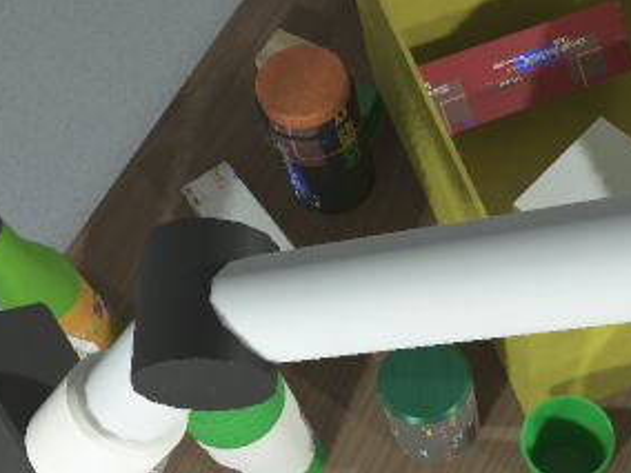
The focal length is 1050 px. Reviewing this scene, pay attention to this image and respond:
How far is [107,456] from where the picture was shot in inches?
18.22

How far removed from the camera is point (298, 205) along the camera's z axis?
102.9 centimetres

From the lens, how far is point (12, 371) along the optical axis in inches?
20.36

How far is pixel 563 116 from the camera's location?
1.022 metres

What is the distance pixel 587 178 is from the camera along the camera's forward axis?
89.3cm

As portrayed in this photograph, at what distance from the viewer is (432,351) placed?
2.652ft

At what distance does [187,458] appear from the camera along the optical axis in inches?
36.30
